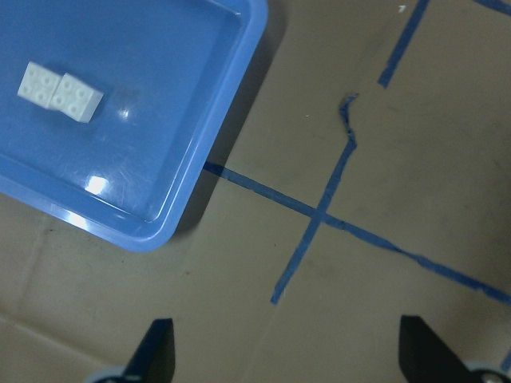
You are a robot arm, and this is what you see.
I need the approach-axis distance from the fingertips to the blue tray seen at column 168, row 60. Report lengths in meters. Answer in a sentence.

In the gripper's forward direction, the gap from the tips to the blue tray seen at column 168, row 60 measures 0.206m.

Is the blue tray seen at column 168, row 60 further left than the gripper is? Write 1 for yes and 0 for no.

1

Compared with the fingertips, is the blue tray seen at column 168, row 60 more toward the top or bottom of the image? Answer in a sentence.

The blue tray seen at column 168, row 60 is closer to the top edge than the fingertips.

